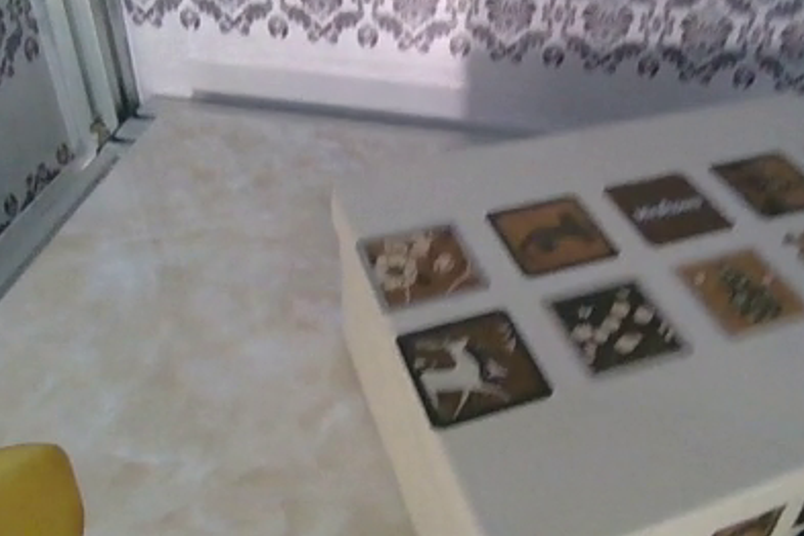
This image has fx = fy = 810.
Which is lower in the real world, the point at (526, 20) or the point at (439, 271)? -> the point at (526, 20)
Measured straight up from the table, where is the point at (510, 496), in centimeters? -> 8.4 cm
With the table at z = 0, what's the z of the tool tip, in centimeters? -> 19.2 cm
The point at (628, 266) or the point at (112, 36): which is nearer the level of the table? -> the point at (112, 36)
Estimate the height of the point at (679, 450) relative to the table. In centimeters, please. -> 8.4 cm
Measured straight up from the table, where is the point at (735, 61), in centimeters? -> 5.2 cm
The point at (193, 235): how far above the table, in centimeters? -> 0.0 cm
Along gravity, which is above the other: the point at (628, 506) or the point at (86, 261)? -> the point at (628, 506)
